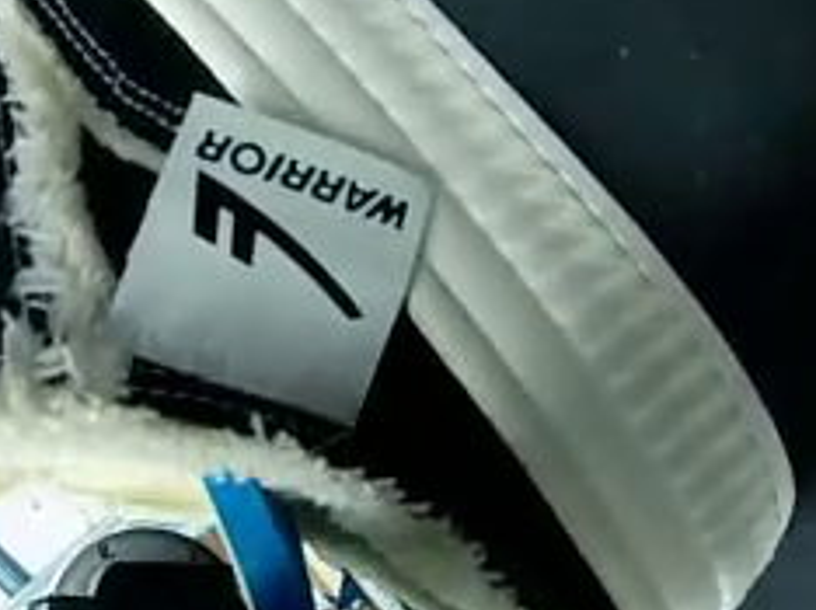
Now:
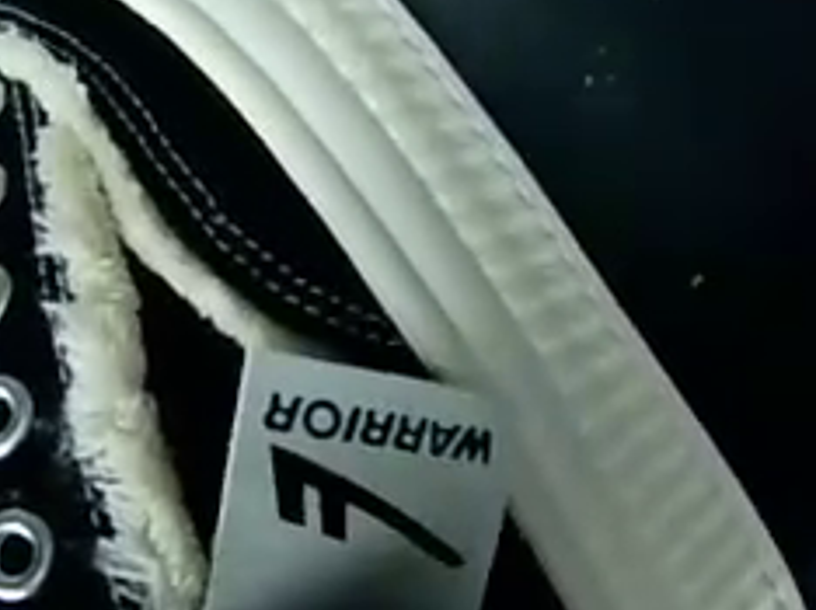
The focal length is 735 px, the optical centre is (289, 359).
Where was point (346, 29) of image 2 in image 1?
out of view
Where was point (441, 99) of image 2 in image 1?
out of view
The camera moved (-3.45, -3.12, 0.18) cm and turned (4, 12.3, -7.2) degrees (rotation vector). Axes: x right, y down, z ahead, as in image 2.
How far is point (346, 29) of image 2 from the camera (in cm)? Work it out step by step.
In image 1: out of view, so can't triangulate
Depth by eye ≈ 10.0 cm
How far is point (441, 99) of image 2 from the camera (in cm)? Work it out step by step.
In image 1: out of view, so can't triangulate
Depth by eye ≈ 10.1 cm
